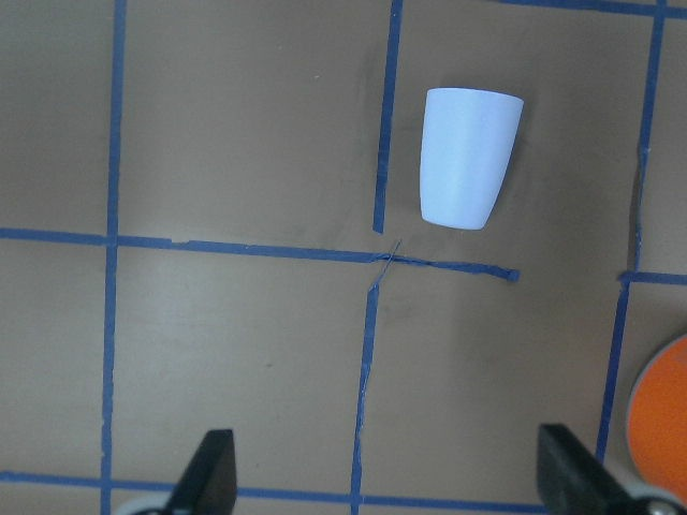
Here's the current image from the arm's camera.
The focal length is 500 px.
The side offset from the fingertips to the cup at (471, 158) works out to 0.086 m to the right.
Along where the gripper points, the separation between its tips and the cup at (471, 158) is 0.250 m.
In the end effector frame, the vertical misalignment between the approach axis and the cup at (471, 158) is 0.113 m up.
